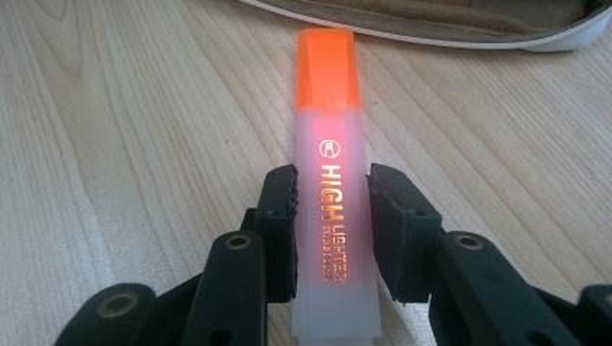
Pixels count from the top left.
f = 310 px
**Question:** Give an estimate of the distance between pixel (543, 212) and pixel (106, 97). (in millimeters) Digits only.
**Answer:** 176

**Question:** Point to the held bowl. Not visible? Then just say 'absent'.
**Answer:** absent

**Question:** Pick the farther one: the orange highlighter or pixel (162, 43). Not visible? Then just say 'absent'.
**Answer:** pixel (162, 43)

